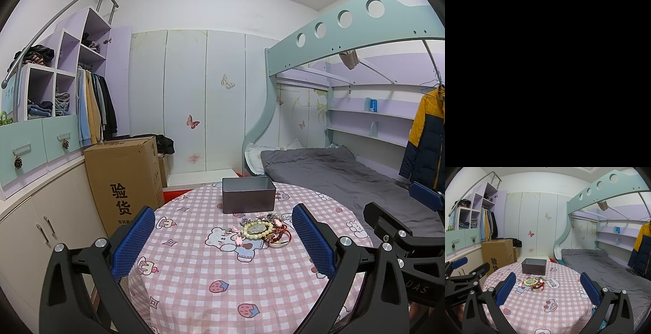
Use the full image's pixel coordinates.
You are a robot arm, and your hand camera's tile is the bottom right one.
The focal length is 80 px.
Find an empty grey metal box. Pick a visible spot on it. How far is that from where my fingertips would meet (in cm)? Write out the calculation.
Where the fingertips would meet: at (548, 272), depth ≈ 12.9 cm
Empty grey metal box: at (534, 266), depth ≈ 44.0 cm
Ahead = object depth − fingertip depth = 44.0 − 12.9 = 31.1 cm
Right of the fingertips ≈ -7.6 cm
Down from the fingertips ≈ 5.1 cm
Total distance = √(ahead² + right² + down²) = √(31.1² + (-7.6)² + 5.1²) = 32.4 cm
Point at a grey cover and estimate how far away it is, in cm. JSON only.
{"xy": [606, 267], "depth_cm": 89.9}
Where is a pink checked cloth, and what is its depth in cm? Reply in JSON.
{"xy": [542, 300], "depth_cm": 26.5}
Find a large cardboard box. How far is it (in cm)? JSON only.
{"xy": [496, 252], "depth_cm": 91.5}
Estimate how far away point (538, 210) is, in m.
1.504
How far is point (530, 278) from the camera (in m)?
0.401
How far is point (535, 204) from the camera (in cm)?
145.8
